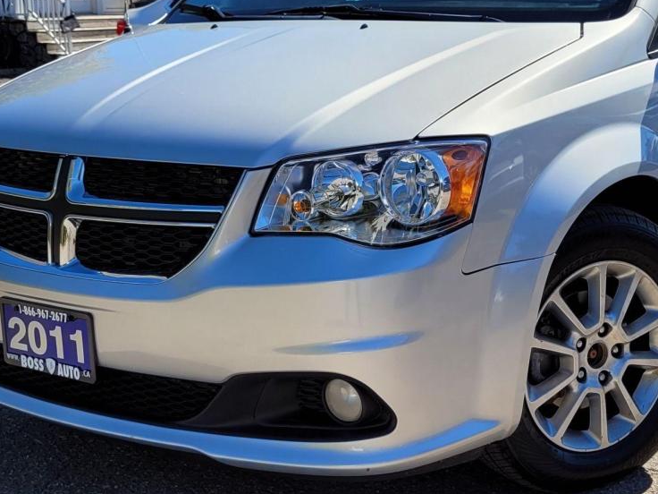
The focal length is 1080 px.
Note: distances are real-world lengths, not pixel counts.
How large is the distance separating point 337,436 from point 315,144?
0.67 meters

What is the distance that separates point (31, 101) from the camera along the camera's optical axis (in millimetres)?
3057

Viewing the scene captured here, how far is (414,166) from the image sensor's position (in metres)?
2.44

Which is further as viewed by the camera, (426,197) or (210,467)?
(210,467)

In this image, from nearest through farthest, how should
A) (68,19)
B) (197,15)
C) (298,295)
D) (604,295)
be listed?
(298,295)
(604,295)
(197,15)
(68,19)

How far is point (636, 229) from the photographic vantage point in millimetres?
2864

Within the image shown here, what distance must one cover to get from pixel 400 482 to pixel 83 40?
17.5 metres

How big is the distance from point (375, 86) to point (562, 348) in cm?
84

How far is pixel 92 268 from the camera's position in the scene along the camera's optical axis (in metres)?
2.67

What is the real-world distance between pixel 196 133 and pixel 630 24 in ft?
4.20

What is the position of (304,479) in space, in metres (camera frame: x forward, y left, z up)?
(2.65, 0.06, -0.56)

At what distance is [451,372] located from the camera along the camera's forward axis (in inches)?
97.4

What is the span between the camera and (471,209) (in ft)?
8.02

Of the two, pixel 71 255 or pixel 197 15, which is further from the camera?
pixel 197 15

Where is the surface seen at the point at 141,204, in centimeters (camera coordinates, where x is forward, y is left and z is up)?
(259, 44, 10)

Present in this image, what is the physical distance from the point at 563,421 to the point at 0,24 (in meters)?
18.0

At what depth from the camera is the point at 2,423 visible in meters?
3.60

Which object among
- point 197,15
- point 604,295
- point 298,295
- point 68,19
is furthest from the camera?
point 68,19

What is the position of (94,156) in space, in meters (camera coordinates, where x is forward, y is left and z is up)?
(2.68, 0.57, 0.22)

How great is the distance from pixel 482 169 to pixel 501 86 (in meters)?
0.28

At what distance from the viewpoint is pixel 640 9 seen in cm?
304

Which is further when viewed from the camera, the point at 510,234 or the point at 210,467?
the point at 210,467

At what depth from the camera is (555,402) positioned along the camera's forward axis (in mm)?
2889
